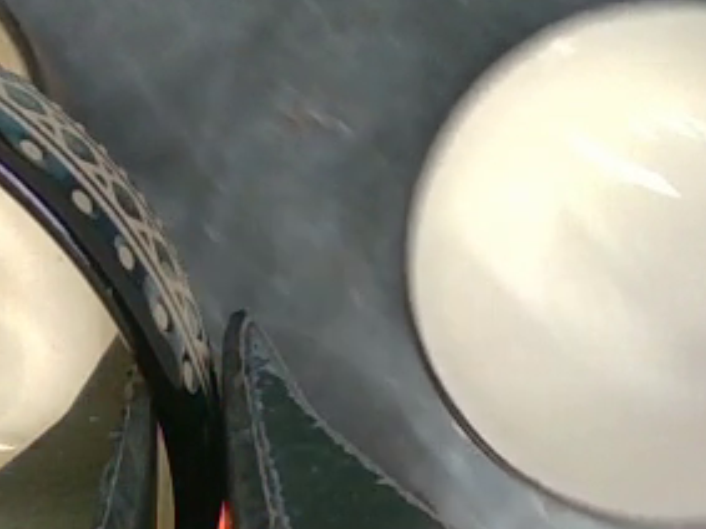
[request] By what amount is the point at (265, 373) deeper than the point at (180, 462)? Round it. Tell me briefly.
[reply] Roughly 3cm farther from the camera.
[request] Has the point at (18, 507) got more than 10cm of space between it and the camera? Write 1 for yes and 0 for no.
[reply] 0
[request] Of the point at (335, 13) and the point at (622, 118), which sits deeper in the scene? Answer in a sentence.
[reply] It would be the point at (335, 13).
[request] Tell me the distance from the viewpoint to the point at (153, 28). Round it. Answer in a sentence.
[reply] It's roughly 32cm from the lens.
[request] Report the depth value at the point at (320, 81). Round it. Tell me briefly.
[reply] Maybe 31cm.
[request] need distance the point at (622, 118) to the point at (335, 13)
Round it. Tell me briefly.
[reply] Just about 10cm.
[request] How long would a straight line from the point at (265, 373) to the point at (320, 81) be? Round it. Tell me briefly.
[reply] Just about 20cm.
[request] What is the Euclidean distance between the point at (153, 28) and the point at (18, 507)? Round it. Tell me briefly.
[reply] About 26cm.
